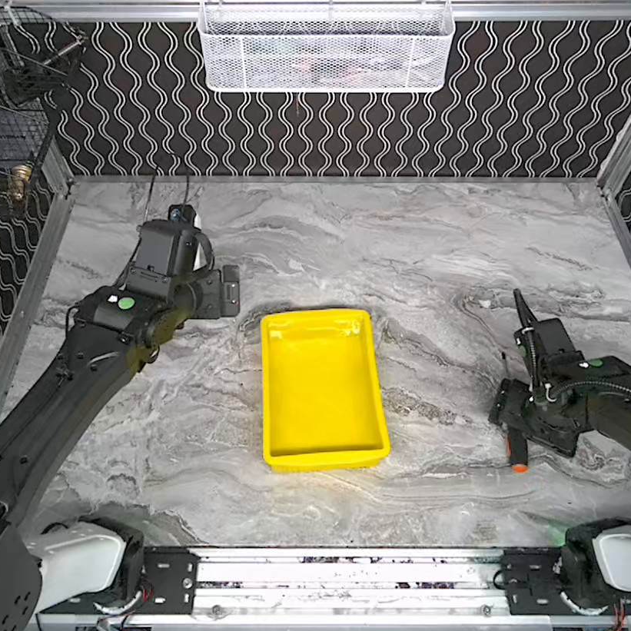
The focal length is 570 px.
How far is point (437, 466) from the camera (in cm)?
86.0
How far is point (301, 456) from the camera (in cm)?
80.6
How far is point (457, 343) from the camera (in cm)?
98.9
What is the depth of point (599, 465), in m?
0.856
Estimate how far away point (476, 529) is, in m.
0.807
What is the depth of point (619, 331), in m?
1.000
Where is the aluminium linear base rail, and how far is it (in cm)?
(231, 586), 76.9 cm
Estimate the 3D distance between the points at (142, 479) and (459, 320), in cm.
58.0
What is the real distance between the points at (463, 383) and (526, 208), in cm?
43.4
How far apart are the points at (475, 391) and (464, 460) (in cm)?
11.7
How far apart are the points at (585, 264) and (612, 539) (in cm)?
57.6
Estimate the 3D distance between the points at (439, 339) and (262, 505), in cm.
40.0
